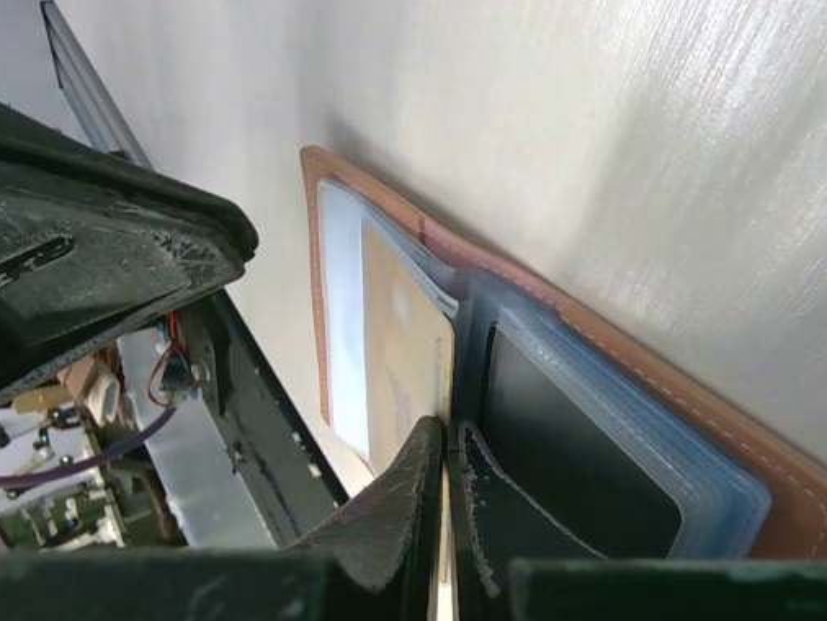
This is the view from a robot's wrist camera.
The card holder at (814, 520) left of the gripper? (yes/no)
No.
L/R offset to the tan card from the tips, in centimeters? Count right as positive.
-0.9
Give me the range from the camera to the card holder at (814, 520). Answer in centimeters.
8.9
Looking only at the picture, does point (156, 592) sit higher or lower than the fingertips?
Lower.
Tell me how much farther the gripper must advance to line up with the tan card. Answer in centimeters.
1.8
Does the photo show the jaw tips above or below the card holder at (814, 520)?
Above.
